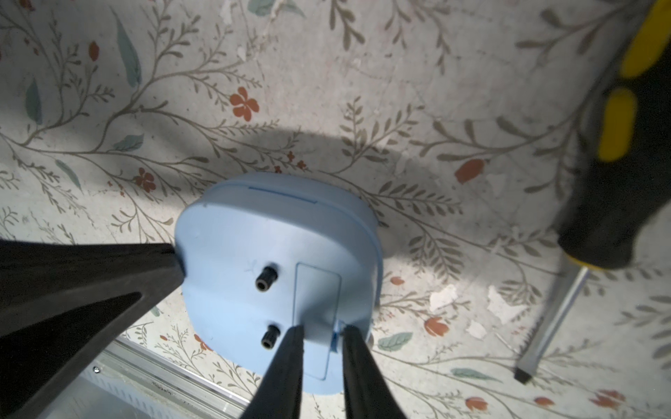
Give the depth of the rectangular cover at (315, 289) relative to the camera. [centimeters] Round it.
Looks like 9 cm.
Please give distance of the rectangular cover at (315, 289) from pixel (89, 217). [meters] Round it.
Just about 0.21 m.
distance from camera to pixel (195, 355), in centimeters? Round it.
Around 22 cm.
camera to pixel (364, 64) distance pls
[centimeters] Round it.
9 cm.
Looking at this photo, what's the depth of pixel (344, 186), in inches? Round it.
Around 5 in.
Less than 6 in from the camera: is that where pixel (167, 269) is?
yes
